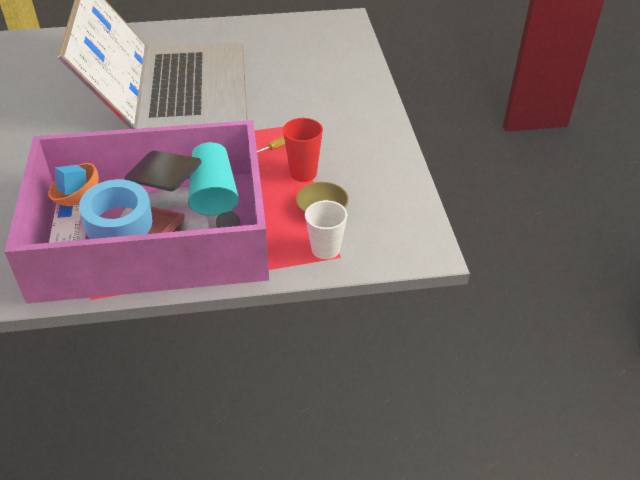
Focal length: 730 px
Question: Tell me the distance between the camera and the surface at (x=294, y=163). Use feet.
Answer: About 4.6 ft

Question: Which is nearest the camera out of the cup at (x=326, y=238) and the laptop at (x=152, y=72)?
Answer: The cup

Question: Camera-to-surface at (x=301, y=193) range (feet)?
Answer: About 4.5 ft

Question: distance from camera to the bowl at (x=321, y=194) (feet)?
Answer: About 4.6 ft

